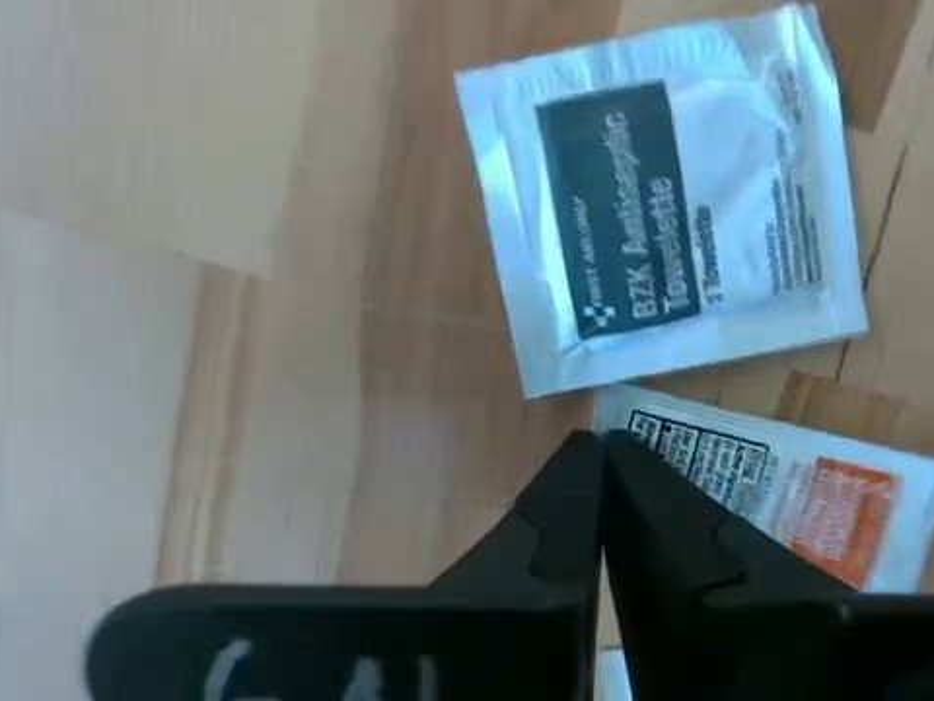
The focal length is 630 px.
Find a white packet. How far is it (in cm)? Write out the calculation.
Location: (656, 137)
Edge pixels: (491, 234), (847, 165)
Size in the image = sqrt((847 - 491)^2 + (234 - 165)^2) = 363 px
Physical size ≈ 5.8 cm
Distance from the camera = focal length * physical size / size in the image = 630 * 5.8 / 363 = 10.1 cm
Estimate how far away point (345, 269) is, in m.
0.10
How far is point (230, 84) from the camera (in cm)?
9.7
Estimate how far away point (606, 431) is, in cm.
10.9
